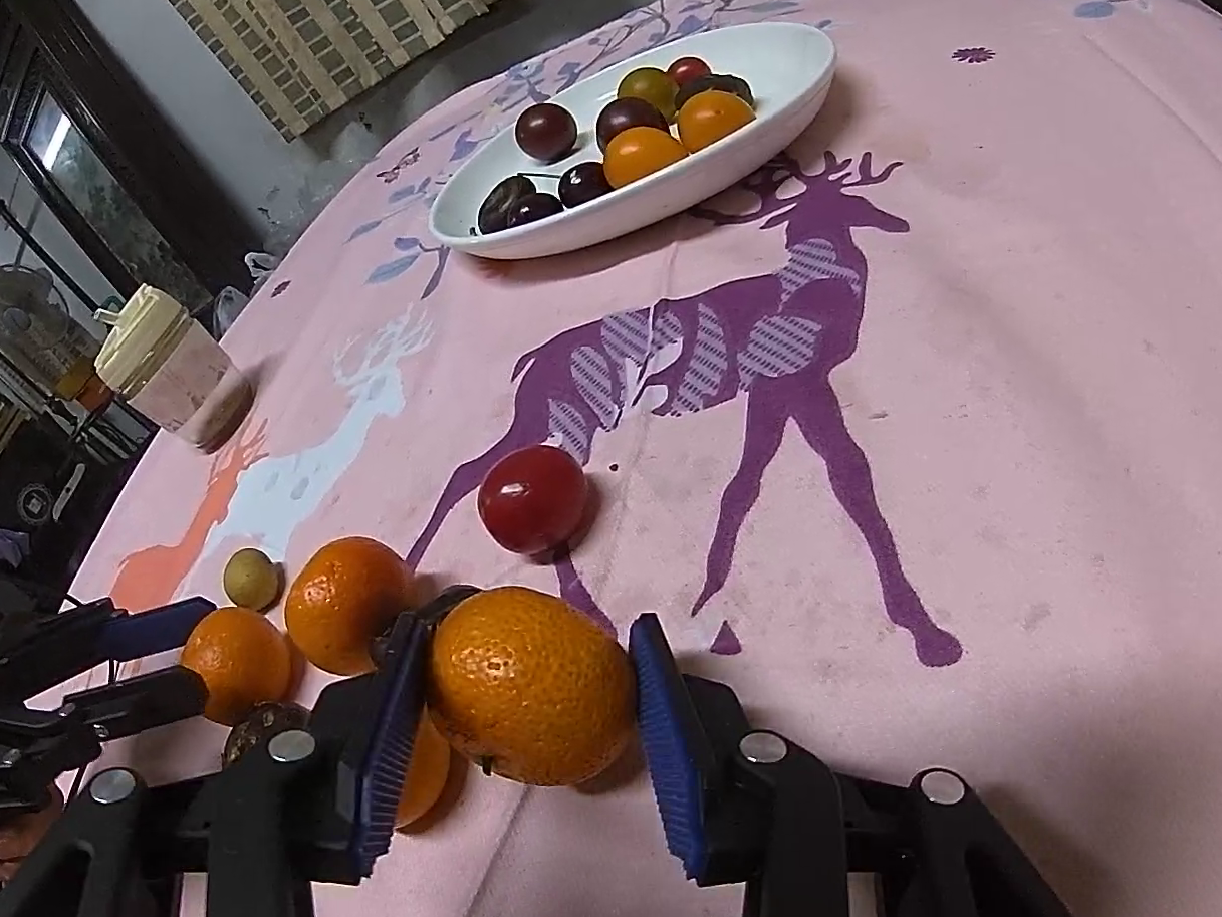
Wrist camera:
Jaw opening for the red tomato at <534, 494>? Answer in a sentence.
=> It measures about 31 millimetres.
Give the depth of the red tomato at <534, 494> relative to the camera. Tell me briefly.
=> Estimated at 169 millimetres.
I'd like to know the distance between the dark fruit at <624, 113> and the jar at <161, 359>. Tell me briefly.
=> About 336 millimetres, straight-line.
